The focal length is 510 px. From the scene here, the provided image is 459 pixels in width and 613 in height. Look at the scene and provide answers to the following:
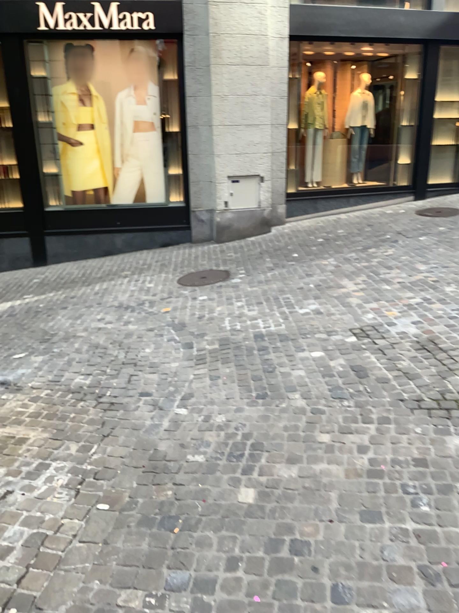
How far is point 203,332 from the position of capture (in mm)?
4770

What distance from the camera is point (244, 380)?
3707mm

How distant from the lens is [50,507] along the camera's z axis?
2.40m

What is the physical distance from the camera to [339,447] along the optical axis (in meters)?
2.73

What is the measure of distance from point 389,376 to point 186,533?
189 cm

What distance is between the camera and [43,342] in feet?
15.5

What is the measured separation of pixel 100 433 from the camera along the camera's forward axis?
3.06m

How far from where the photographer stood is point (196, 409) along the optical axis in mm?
3338

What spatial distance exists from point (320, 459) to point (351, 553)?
2.18 ft

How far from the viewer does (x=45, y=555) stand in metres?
2.11

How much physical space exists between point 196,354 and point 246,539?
2.26 metres

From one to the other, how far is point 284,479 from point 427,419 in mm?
977

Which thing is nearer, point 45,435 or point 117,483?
point 117,483

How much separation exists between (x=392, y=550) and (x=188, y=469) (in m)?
1.08

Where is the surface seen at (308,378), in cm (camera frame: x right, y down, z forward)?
(56, 55, 361)

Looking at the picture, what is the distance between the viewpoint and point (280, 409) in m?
3.22

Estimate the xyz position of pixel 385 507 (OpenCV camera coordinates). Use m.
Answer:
(0.68, 0.91, 2.24)

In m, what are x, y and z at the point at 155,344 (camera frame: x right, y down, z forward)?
(-0.65, 0.40, 4.58)

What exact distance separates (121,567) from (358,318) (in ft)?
10.3
